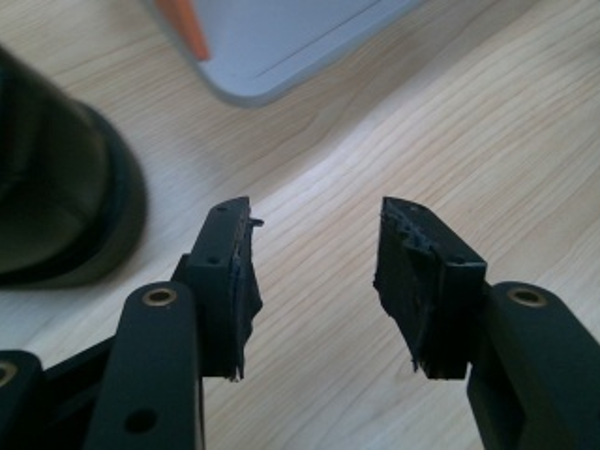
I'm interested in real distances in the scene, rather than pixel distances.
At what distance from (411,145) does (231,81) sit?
0.332 ft

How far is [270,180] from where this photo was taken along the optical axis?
203 mm

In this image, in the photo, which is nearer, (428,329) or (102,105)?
(428,329)

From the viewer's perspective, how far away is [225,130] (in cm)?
20.3

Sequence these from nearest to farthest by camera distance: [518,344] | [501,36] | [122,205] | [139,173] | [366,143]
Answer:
[518,344] < [122,205] < [139,173] < [366,143] < [501,36]

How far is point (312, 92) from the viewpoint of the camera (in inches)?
8.55

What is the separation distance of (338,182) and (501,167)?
9.7 cm

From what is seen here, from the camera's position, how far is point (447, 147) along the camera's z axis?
0.23 meters

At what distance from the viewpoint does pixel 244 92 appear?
0.645ft

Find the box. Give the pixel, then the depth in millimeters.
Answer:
(291, 36), 211 millimeters

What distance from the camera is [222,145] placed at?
0.20 m

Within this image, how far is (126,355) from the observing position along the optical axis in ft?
0.19

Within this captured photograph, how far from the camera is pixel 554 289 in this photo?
0.745ft

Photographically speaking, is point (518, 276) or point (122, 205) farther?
point (518, 276)

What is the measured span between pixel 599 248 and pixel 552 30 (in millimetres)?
136

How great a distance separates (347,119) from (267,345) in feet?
0.41

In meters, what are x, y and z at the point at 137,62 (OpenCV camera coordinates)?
(-0.082, -0.081, 0.199)

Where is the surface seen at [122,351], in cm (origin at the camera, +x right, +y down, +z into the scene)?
(-2.6, 1.9, 5.9)
